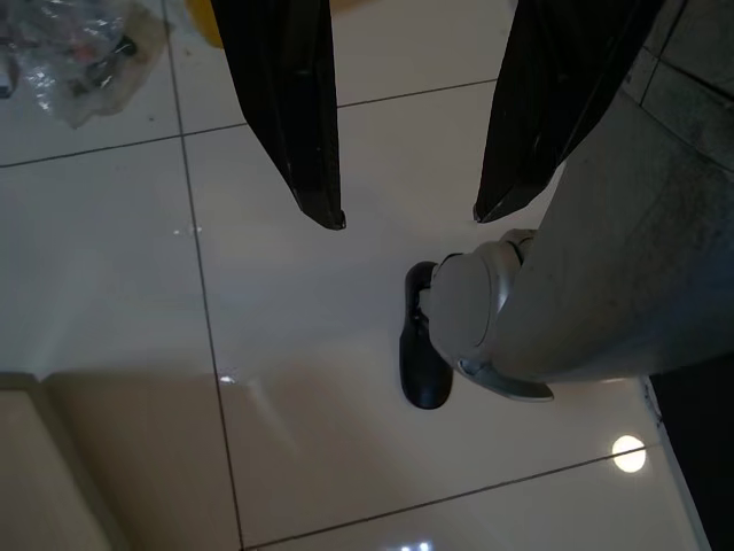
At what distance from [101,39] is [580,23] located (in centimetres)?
78.5

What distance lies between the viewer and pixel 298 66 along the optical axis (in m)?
0.066

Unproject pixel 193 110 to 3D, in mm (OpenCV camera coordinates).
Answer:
(-257, -255, 663)

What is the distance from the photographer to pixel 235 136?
2.156 feet

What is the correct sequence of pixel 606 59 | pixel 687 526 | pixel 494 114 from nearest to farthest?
1. pixel 606 59
2. pixel 494 114
3. pixel 687 526

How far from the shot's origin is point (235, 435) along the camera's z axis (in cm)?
58.7

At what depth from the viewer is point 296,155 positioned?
7.8cm

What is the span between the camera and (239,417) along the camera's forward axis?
0.591m

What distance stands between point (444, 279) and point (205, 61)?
1.778 ft

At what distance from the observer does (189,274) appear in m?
0.626

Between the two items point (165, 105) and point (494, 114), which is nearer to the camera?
point (494, 114)

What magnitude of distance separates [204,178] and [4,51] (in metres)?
0.330

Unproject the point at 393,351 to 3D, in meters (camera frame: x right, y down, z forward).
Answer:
(0.036, 0.092, 0.615)

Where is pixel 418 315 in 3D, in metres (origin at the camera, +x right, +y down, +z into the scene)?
(0.065, 0.040, 0.587)

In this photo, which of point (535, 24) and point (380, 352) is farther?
point (380, 352)

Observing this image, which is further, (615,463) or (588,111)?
(615,463)

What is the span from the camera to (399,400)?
60.4cm

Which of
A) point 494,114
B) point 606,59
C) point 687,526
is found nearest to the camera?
point 606,59

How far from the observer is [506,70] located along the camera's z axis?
8.7 centimetres

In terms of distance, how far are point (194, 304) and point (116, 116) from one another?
30.2 centimetres

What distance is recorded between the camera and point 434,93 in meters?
0.686

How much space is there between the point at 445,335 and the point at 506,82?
288 mm

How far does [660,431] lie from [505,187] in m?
0.677
